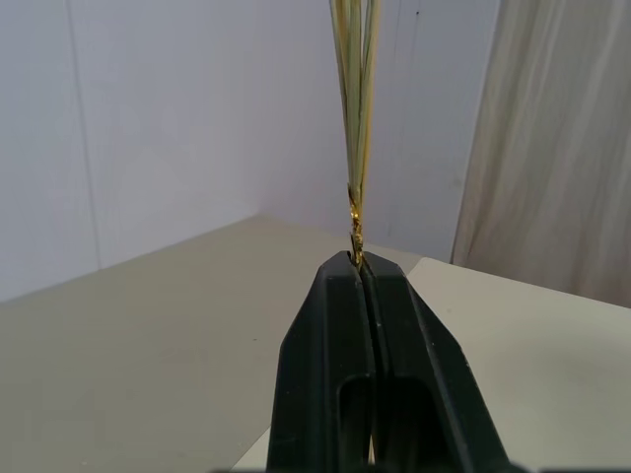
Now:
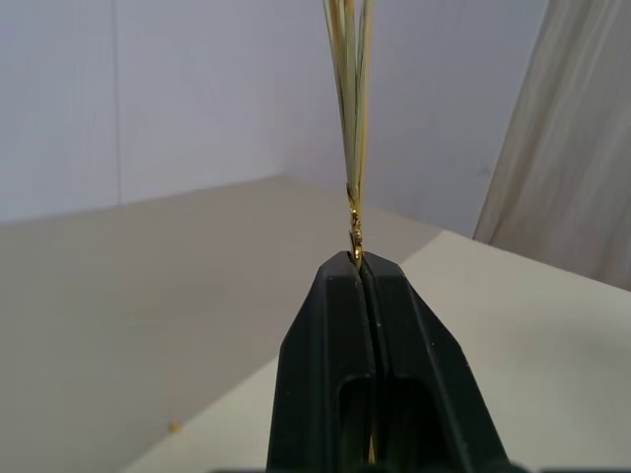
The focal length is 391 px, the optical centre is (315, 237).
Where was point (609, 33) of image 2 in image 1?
[554, 46]
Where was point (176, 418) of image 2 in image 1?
out of view
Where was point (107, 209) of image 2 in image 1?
[87, 276]
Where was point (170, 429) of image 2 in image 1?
out of view
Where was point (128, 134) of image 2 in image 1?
[101, 200]
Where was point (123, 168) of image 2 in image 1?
[99, 234]
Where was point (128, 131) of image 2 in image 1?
[101, 197]
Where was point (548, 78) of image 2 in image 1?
[504, 90]
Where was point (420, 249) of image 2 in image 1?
hidden
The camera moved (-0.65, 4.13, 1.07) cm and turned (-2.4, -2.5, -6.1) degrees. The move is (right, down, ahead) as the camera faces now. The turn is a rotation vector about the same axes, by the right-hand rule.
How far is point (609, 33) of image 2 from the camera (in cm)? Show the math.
Same point in image 1: (554, 46)
Lens distortion: small
Without the rotation = (554, 46) rotated by (2.4, 2.5, 6.1) degrees = (604, 48)
Shift in y = 48 - 33 = 15 px
Pixels from centre = 48 - 237 = -189 px
Depth = (focal length * move down - pixels from centre * move ahead) / shift = (391 * 4.13 - (-189) * 1.07) / 15 = (1614.83 - (-202.23)) / 15 = 1817.06 / 15 = 121.1 cm
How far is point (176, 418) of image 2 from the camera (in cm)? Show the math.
Same point in image 1: out of view, so can't triangulate
Depth by eye ~ 26.6 cm
